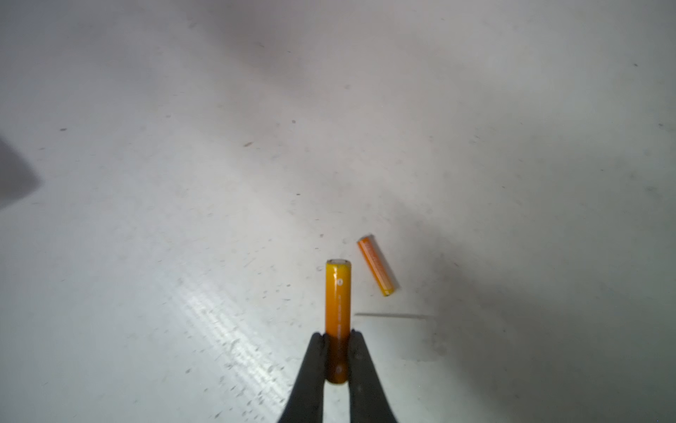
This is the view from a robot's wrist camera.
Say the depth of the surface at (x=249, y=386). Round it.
17 cm
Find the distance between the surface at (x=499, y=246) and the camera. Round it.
18 cm
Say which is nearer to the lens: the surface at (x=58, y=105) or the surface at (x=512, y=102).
the surface at (x=512, y=102)
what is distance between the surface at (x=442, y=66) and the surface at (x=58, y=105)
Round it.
40 cm
